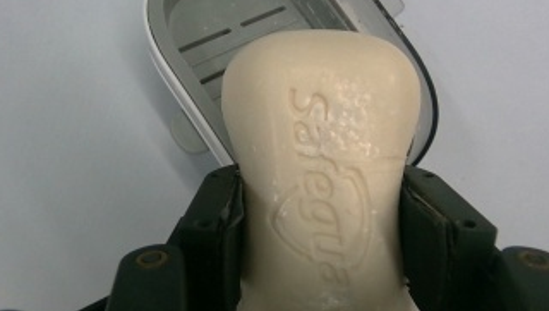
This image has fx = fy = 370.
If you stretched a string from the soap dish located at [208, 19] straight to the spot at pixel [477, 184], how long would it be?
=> 16.3 cm
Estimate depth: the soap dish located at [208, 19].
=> 17.8 cm
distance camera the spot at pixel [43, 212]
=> 17.8 cm
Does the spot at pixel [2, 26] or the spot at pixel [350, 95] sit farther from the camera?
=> the spot at pixel [2, 26]
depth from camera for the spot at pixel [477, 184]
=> 19.7 cm
